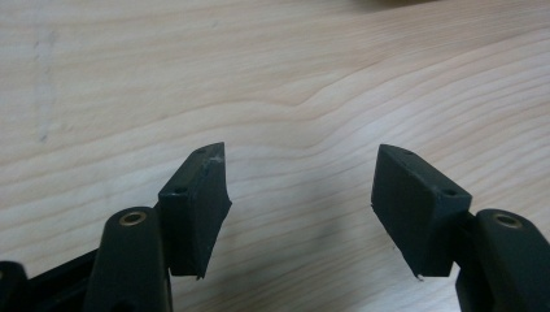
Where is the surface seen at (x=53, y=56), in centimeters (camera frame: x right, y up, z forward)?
(-12.1, 5.4, 15.3)

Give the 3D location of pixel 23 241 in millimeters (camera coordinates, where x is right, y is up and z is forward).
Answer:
(-102, -35, 114)

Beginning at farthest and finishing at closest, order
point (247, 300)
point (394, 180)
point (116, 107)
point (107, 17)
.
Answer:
point (107, 17) → point (116, 107) → point (247, 300) → point (394, 180)

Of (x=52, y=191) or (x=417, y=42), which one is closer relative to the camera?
(x=52, y=191)

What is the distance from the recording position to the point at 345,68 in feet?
0.53

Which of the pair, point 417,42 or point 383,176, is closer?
point 383,176

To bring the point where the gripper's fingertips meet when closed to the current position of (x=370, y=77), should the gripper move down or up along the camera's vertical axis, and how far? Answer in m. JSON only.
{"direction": "up", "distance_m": 0.052}

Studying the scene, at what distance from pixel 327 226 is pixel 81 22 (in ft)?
0.59

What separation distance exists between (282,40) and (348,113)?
0.201 feet

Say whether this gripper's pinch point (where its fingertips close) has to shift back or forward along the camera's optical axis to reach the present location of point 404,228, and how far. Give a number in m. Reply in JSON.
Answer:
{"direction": "back", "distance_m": 0.032}

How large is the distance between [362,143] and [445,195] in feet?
0.24

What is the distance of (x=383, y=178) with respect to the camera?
9.3 centimetres

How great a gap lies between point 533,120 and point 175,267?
0.19m

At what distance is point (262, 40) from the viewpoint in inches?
6.60

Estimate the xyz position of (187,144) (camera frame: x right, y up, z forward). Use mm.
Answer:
(-43, 6, 137)

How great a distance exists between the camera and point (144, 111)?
5.62 inches

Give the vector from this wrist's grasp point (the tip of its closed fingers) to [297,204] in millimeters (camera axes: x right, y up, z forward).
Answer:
(1, -14, 13)

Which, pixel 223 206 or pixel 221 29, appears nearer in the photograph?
pixel 223 206

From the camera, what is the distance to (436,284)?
11.3 centimetres

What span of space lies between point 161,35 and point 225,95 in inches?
2.27

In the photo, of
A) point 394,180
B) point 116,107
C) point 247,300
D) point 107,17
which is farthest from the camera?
point 107,17

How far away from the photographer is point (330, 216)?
4.91 inches

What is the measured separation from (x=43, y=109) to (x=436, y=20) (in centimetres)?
23.5

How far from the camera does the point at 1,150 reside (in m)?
0.13

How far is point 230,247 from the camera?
4.65 inches

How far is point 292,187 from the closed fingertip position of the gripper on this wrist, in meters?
0.02

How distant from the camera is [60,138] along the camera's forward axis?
13.4cm
